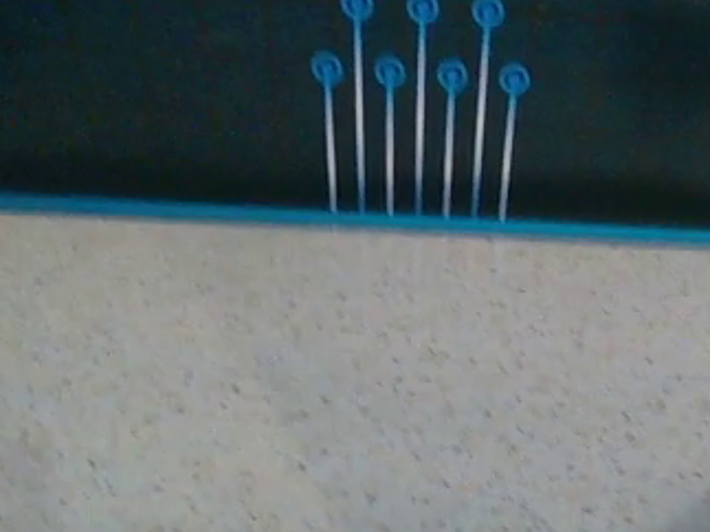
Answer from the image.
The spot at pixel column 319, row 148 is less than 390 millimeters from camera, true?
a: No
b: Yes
a: No
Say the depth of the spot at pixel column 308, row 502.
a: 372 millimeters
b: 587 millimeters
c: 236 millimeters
a: 372 millimeters
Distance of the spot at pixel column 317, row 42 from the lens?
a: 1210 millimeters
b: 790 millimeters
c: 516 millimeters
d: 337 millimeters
c: 516 millimeters
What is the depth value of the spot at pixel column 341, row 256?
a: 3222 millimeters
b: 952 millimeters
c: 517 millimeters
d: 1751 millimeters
c: 517 millimeters
